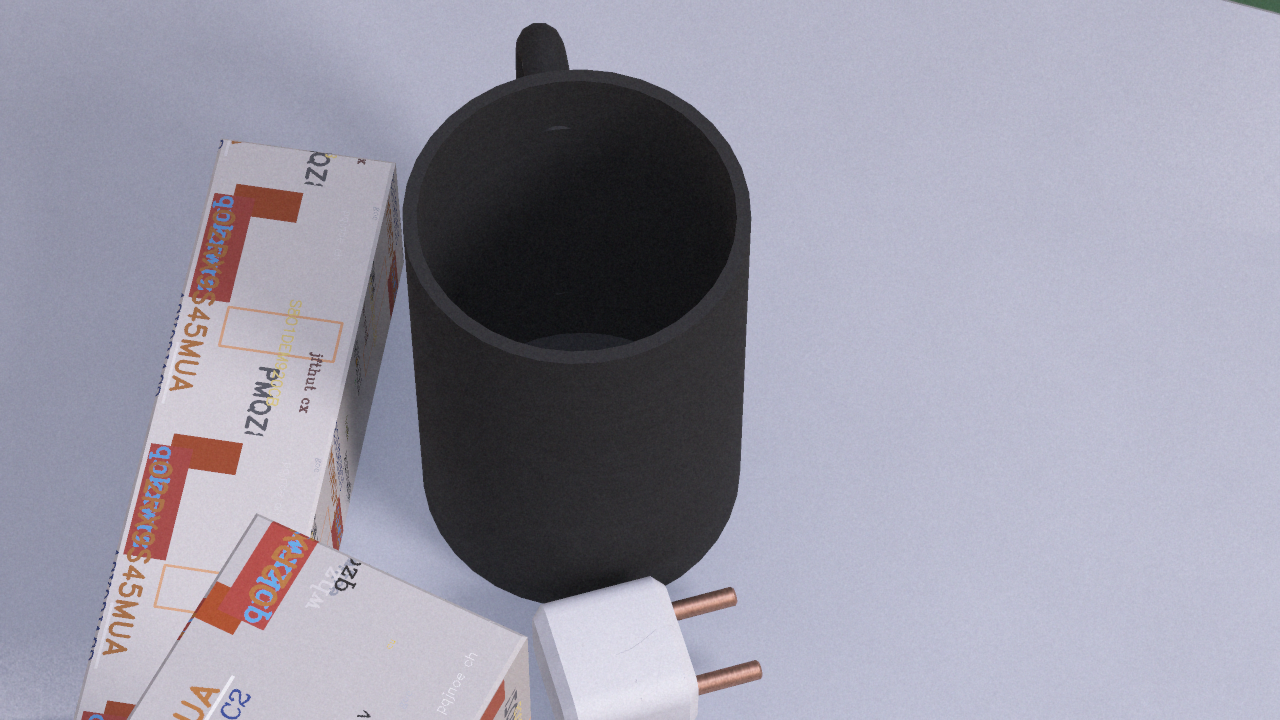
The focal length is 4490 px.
What depth does the camera see the mug near column 578, row 265 at? Round it.
Answer: The mug near column 578, row 265 sits about 102 cm away.
From where this photo was taken, how far away is the plug near column 627, row 653? Round it.
Answer: Somewhere near 98 cm.
Where along the depth axis is the spot at column 226, row 504, counting from the camera? Round it.
Answer: The spot at column 226, row 504 sits about 97 cm away.
